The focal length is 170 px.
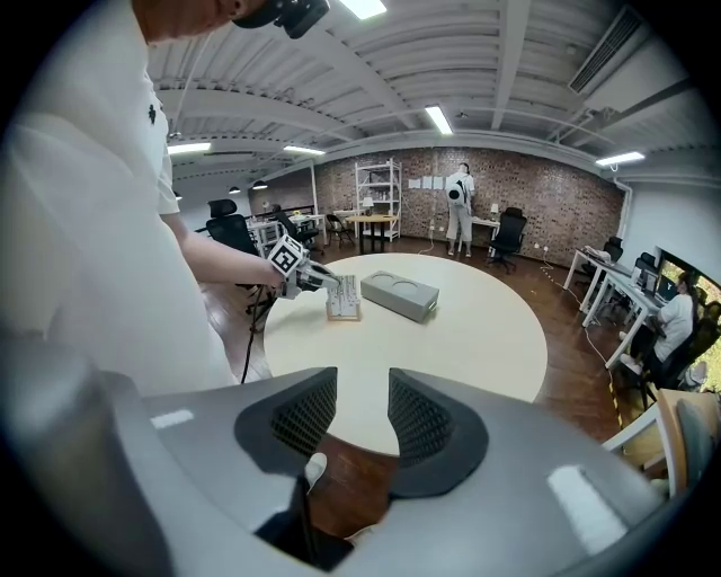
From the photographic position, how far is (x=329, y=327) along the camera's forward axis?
48.3cm

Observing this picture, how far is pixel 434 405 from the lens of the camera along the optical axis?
0.216ft

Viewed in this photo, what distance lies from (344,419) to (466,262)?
3356mm

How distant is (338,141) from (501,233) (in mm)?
4749

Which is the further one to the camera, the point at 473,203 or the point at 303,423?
the point at 473,203

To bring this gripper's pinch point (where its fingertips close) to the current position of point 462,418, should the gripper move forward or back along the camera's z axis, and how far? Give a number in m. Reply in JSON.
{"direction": "back", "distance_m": 0.054}

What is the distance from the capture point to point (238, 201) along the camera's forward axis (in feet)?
16.34

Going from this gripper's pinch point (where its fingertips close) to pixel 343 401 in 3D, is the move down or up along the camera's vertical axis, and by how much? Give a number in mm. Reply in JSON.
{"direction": "down", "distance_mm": 169}

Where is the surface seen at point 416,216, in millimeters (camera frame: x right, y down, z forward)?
(1328, -1752, 4015)

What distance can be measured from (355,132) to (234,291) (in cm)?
450.2

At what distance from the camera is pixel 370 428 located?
0.24m

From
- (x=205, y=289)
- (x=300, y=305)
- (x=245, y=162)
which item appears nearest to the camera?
(x=300, y=305)

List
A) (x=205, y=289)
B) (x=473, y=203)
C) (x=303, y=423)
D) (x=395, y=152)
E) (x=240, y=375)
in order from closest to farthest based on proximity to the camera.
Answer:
(x=303, y=423) → (x=240, y=375) → (x=205, y=289) → (x=473, y=203) → (x=395, y=152)

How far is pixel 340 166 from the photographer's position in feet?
14.84

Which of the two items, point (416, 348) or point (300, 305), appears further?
point (300, 305)

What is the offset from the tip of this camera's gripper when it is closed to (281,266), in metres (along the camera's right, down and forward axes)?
(-0.196, -0.102, 0.287)

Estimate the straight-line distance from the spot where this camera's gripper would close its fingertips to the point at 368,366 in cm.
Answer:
28.7

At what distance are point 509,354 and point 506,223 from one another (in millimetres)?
3295

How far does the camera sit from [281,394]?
2.62 inches

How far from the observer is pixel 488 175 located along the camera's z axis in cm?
276.2

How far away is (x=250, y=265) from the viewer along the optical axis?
1.250ft

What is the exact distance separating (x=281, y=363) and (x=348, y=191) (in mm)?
5313

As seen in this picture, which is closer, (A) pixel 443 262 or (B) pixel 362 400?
(B) pixel 362 400

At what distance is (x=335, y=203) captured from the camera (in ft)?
16.82

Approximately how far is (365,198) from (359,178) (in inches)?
72.11

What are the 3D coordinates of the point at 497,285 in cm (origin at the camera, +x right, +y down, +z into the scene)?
(60.5, -0.4, 65.6)

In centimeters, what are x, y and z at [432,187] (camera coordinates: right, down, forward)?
(160.5, -231.6, 351.1)
